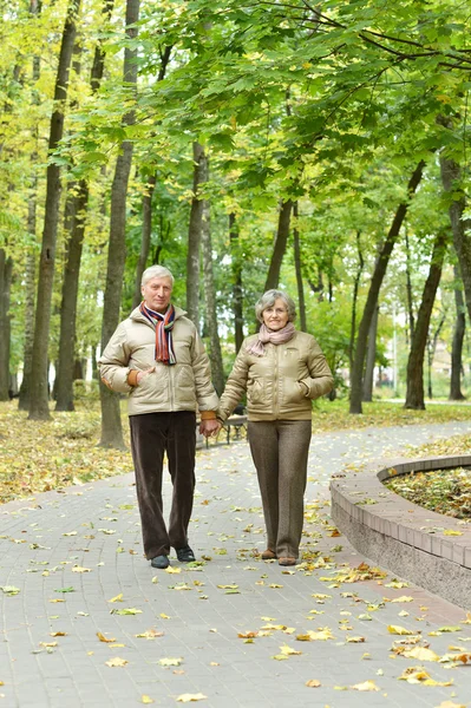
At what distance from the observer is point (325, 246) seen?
39812 mm

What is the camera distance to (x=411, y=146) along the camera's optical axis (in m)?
11.1

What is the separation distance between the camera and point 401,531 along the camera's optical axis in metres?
7.47

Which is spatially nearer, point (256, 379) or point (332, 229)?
point (256, 379)

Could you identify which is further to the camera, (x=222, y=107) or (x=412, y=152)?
(x=412, y=152)

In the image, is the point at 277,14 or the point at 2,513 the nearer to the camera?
the point at 277,14

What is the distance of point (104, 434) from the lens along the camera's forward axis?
60.6ft

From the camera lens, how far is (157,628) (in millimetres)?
5984

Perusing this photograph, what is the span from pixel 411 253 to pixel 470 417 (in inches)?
410

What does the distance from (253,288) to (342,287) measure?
13068mm

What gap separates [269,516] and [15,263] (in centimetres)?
3437

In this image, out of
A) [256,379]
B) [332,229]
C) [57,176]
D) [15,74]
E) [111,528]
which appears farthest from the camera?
[332,229]

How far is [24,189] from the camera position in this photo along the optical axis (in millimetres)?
30281

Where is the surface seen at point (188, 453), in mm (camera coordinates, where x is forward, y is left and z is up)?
(8180, 365, -772)

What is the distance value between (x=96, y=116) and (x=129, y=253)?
1261 inches

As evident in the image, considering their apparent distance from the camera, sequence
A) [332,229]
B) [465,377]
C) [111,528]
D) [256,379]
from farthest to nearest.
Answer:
1. [465,377]
2. [332,229]
3. [111,528]
4. [256,379]

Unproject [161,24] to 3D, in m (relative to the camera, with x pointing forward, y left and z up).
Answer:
(9.51, 0.67, 2.97)

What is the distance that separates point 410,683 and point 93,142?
594 centimetres

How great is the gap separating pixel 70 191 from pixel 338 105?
1719 cm

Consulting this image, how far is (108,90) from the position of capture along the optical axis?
970cm

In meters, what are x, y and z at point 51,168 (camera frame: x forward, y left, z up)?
(21.97, 3.83, 3.86)

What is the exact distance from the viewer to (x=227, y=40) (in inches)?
362

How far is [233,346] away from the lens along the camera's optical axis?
2499 inches
